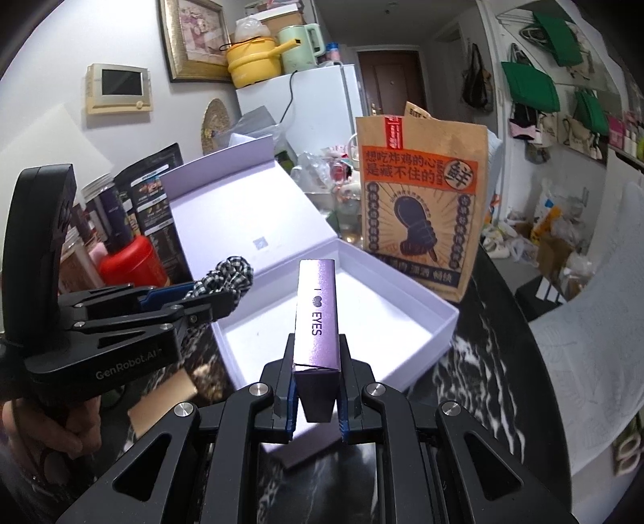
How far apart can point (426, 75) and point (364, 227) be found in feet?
12.393

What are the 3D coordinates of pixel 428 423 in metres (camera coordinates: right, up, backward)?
(0.035, -0.046, -0.061)

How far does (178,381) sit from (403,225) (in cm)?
33.1

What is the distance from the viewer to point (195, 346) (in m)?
0.326

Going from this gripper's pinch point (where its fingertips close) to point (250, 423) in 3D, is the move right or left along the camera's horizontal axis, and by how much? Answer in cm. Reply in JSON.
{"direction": "left", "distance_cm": 2.0}

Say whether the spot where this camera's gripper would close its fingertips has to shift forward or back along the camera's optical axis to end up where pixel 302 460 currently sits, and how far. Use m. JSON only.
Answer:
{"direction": "forward", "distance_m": 0.055}

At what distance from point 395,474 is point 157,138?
84.0 centimetres

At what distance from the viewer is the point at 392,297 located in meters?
0.319

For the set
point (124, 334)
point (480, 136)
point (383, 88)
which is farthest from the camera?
point (383, 88)

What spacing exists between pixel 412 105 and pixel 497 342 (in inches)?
12.12

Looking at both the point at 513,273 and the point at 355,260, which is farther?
the point at 513,273

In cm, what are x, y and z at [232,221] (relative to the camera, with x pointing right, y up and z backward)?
(-13.6, 8.6, -37.2)

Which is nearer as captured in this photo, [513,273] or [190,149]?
[190,149]

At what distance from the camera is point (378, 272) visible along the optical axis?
32.6 cm

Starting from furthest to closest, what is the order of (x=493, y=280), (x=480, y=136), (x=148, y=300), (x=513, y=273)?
(x=513, y=273), (x=493, y=280), (x=480, y=136), (x=148, y=300)

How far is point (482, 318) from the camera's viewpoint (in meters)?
0.274

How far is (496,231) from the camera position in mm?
1523

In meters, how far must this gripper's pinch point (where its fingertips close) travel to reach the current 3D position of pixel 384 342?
0.173

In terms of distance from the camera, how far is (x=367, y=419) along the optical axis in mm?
66

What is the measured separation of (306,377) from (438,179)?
252 mm

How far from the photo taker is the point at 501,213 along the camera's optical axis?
60.73 inches

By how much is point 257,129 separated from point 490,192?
59.8 cm

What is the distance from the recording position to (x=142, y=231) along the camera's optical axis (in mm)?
377

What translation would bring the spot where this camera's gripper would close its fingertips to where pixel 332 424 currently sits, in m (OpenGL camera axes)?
(0.011, -0.084, -0.046)

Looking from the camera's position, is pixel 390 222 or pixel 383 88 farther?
pixel 383 88

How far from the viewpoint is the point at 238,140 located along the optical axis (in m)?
0.539

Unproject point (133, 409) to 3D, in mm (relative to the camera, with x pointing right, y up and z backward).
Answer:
(-216, -158, -200)
